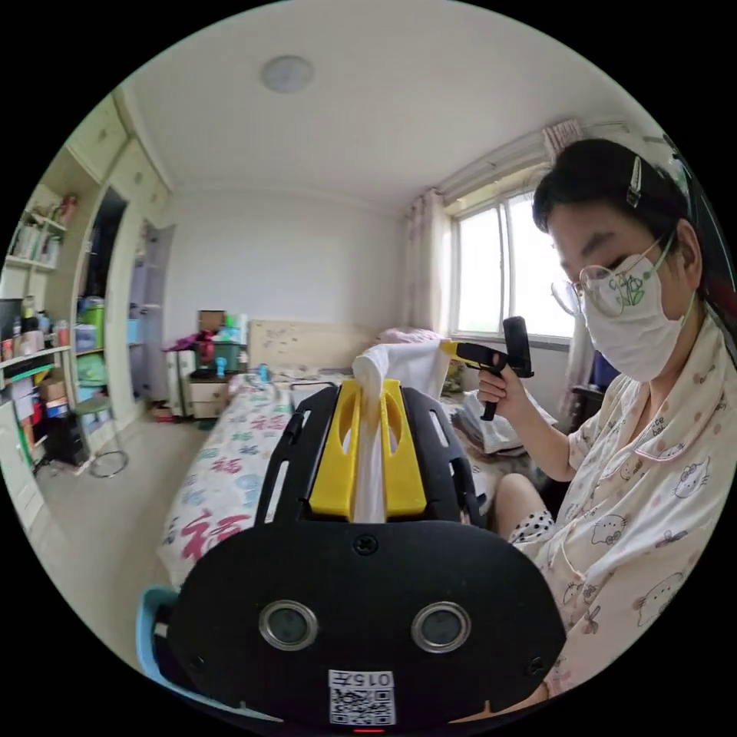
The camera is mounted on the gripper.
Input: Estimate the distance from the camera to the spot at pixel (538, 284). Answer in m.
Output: 1.44 m
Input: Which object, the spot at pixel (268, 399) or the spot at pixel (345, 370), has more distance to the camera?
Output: the spot at pixel (345, 370)
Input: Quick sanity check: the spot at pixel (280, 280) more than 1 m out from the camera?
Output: yes
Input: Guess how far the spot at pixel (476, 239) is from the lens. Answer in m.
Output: 1.96 m
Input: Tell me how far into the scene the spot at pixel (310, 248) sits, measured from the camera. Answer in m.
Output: 2.40 m
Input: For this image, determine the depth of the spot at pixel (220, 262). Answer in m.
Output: 2.02 m
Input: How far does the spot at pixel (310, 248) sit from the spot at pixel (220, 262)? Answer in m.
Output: 1.15 m
